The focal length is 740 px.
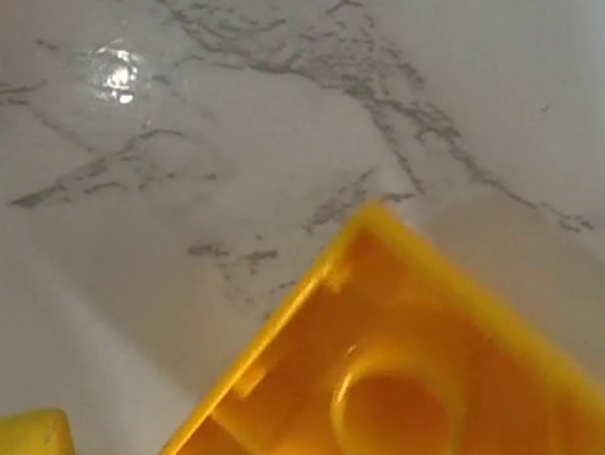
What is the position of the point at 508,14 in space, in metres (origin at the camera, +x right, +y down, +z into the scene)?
(0.026, -0.027, 0.089)

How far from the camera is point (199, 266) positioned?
4.08 inches

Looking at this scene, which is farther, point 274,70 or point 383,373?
point 274,70

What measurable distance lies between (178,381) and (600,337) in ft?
0.187

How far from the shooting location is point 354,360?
76 millimetres

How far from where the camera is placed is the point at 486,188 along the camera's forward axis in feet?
0.305

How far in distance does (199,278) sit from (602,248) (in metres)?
0.053

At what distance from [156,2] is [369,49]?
3.0cm

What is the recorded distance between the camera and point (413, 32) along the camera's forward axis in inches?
3.63

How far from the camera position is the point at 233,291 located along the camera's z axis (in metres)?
0.103

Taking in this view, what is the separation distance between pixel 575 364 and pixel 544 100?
0.033 metres

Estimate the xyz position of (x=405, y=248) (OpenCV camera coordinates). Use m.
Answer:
(0.011, 0.002, 0.078)

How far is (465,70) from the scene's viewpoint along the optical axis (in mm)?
92

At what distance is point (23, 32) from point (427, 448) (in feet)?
0.259

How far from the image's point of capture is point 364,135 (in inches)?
3.77

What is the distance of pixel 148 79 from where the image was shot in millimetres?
101

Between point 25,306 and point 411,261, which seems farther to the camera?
point 25,306

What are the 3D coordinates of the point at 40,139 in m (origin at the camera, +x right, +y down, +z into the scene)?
(-0.038, -0.013, 0.107)

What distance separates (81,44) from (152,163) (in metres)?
0.020

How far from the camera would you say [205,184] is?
10.2cm
